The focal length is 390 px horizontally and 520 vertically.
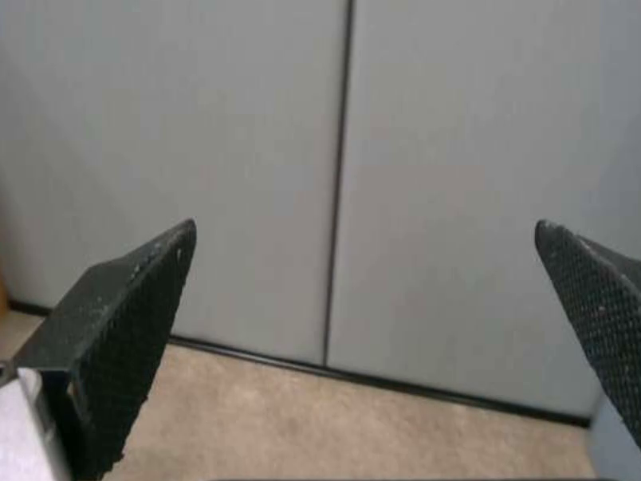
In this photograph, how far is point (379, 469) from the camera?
1.766 ft

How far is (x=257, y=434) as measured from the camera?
559 millimetres

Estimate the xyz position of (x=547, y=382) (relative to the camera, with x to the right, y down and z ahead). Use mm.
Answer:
(345, 162, 583)

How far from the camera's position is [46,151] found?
1.879 feet

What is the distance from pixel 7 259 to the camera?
65.8 centimetres

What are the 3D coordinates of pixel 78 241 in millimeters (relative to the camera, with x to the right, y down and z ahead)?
(-389, 0, 634)

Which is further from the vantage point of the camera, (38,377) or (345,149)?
(345,149)

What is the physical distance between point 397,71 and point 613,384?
391 millimetres

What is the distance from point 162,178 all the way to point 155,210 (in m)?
0.046

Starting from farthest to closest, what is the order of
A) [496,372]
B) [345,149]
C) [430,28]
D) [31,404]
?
[496,372] → [345,149] → [430,28] → [31,404]

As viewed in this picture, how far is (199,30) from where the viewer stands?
462 millimetres

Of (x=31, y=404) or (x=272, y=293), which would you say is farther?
(x=272, y=293)

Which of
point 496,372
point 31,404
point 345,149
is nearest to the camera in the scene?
point 31,404

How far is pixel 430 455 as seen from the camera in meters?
0.555

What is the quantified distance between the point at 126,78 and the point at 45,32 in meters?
0.109

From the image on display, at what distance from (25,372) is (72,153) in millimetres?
593

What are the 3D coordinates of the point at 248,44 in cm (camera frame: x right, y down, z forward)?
(-8.6, -17.6, 45.8)

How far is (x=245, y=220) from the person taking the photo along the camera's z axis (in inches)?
22.15

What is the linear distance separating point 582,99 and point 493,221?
0.468 ft

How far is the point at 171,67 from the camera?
487 mm

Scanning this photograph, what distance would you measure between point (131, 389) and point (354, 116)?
0.415m

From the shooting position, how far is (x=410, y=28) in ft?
1.375

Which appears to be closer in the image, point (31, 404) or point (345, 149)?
point (31, 404)
